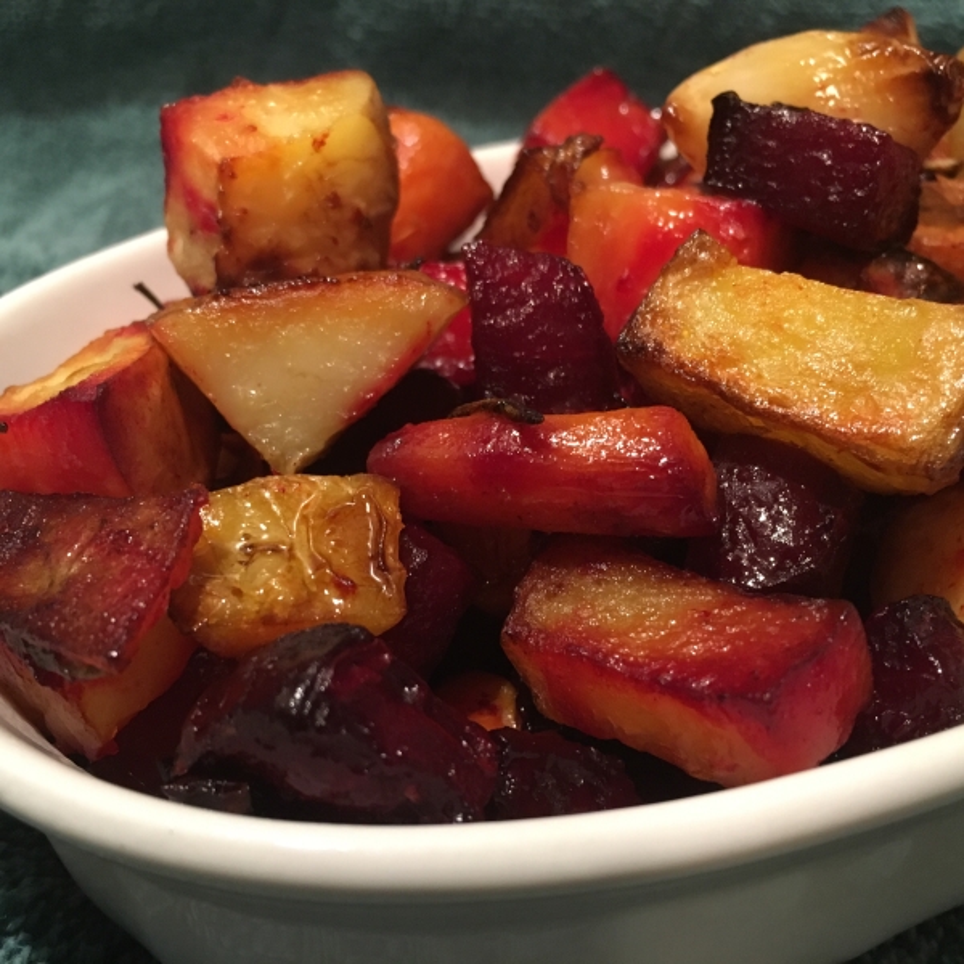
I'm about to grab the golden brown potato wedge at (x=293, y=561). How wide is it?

0.018 metres

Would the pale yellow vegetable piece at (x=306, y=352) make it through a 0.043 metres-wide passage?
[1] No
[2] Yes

2

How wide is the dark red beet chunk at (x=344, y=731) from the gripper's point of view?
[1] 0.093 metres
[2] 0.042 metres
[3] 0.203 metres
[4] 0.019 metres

4

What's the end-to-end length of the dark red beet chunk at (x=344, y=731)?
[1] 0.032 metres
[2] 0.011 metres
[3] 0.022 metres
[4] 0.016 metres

1

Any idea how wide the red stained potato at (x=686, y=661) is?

0.020 metres

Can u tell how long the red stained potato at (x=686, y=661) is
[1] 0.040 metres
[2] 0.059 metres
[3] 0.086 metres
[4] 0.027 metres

1

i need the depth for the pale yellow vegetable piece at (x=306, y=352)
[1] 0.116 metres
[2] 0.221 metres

2

